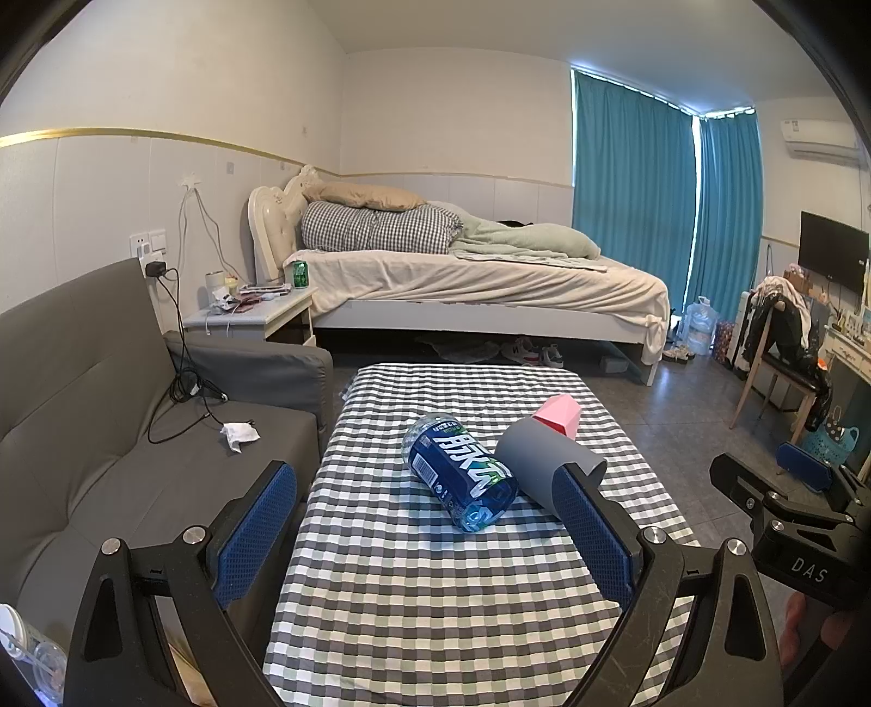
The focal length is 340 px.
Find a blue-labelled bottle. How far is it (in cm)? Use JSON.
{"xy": [460, 470], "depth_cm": 26.9}
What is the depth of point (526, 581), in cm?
22.9
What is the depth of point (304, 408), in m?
0.835
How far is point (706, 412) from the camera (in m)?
1.336
